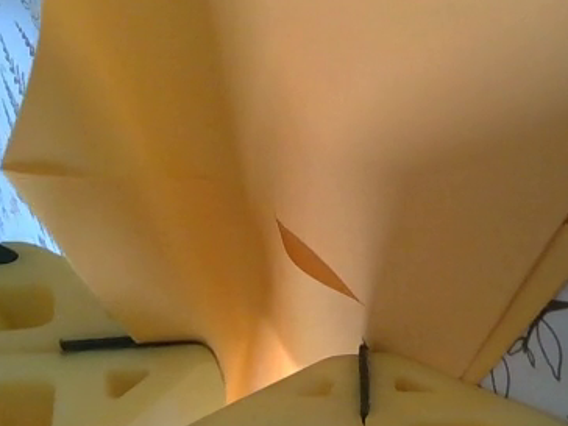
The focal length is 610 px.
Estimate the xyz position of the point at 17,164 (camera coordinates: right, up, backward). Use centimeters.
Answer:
(-3.3, 0.6, -8.0)

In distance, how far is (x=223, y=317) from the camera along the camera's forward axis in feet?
0.335

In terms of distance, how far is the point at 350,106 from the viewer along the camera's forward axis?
2.85 inches

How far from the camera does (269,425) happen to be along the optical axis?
7.5 centimetres

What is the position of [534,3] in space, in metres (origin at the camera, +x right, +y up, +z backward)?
(0.022, 0.019, -0.051)

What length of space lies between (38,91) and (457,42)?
52 mm

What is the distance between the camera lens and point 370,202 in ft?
0.251

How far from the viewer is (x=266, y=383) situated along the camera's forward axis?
0.116 m

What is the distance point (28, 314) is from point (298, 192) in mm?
50

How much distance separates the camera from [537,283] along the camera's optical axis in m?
0.064

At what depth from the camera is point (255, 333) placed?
11.0cm

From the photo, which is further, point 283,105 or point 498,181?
point 283,105

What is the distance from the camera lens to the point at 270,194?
0.093 metres

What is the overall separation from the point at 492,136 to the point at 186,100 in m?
0.044

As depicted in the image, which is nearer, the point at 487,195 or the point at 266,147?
the point at 487,195

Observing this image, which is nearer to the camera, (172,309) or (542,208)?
(542,208)

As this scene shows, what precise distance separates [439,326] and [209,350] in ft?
0.126

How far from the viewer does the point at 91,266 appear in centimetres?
8.7

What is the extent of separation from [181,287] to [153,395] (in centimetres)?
1.5

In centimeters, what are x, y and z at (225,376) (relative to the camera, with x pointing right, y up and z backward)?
(-1.0, -2.7, -10.8)

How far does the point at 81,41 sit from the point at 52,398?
0.160ft
